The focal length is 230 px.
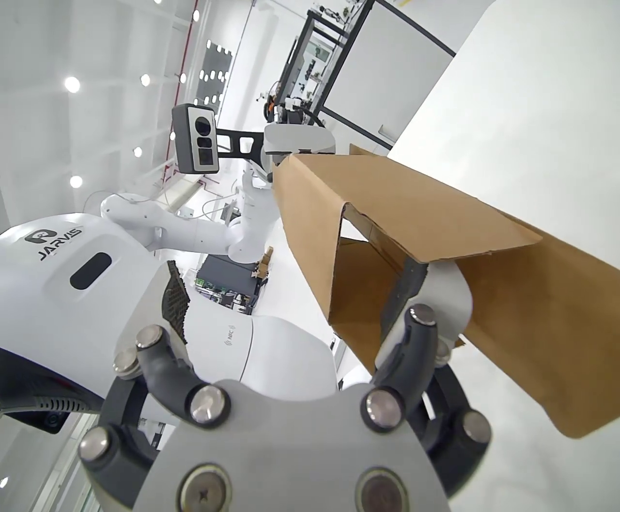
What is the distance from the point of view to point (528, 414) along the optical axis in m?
0.188

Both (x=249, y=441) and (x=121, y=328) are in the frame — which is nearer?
(x=249, y=441)

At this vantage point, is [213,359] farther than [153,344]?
Yes

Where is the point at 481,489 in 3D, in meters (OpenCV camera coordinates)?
(0.177, 0.228, 0.193)

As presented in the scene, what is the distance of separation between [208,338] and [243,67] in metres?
6.957

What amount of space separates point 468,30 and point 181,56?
20.125 ft

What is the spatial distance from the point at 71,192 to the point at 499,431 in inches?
209.72

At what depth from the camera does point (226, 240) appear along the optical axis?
578 millimetres

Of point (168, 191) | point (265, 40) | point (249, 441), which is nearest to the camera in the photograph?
point (249, 441)

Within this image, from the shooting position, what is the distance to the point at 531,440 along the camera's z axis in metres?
0.177

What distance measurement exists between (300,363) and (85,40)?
5.189m

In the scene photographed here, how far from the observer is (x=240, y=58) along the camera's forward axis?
17.693 feet

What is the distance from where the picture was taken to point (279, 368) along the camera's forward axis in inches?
15.97

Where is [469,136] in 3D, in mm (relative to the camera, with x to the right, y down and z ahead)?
(306, -202, 389)

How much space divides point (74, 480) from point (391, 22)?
6.226m

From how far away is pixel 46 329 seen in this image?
0.838 ft

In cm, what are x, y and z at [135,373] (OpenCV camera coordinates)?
(-5.0, 3.8, 7.1)

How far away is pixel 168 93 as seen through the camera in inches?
205.80

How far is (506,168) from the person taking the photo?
0.300 meters

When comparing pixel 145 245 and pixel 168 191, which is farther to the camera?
pixel 168 191

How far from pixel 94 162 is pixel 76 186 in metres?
0.525

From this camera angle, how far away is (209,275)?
2781 mm

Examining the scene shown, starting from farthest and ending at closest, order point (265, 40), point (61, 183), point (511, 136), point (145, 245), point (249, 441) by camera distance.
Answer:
point (265, 40), point (61, 183), point (145, 245), point (511, 136), point (249, 441)
